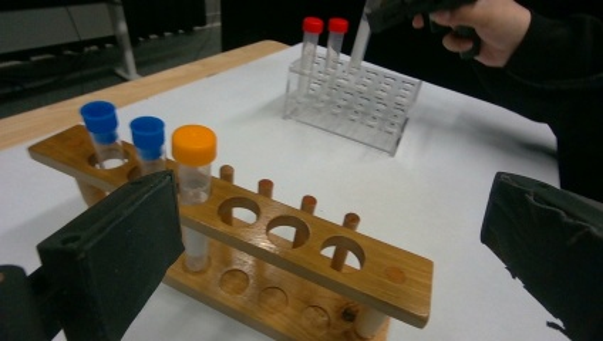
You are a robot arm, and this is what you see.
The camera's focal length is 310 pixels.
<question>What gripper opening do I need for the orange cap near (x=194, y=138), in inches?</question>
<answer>0.8 inches.</answer>
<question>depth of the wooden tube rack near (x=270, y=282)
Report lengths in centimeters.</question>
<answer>21.4 centimeters.</answer>
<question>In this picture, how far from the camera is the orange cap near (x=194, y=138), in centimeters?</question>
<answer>14.7 centimeters.</answer>
